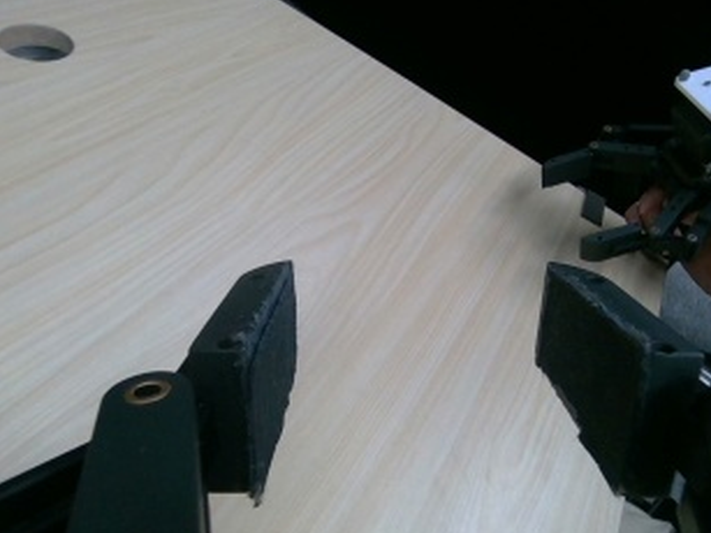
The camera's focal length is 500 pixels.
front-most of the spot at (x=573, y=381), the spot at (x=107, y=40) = the spot at (x=573, y=381)
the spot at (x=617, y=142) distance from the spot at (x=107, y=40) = 421 millimeters
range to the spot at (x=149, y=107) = 384 millimeters
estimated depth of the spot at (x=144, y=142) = 359 millimeters
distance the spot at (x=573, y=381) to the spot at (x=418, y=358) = 228 millimeters
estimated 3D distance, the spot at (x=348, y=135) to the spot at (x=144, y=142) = 164 millimeters
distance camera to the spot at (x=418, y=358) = 312 millimeters
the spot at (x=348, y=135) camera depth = 436 millimeters
